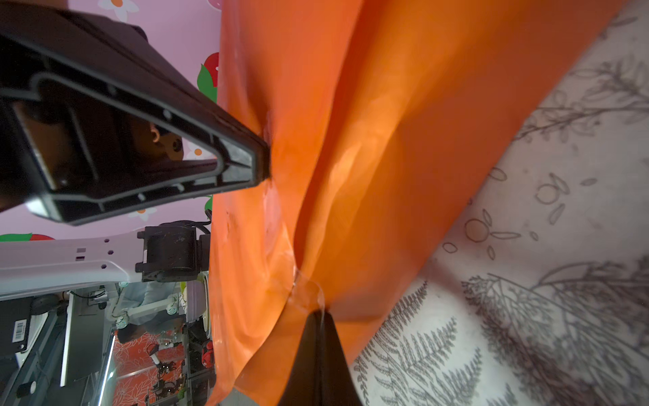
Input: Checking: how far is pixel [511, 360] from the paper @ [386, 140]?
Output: 0.095m
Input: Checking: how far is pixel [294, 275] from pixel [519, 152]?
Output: 0.092m
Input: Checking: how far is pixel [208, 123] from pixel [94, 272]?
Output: 0.375m
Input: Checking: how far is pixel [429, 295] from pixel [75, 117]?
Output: 0.159m
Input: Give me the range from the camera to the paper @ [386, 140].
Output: 0.054m
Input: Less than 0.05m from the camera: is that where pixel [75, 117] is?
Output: nope
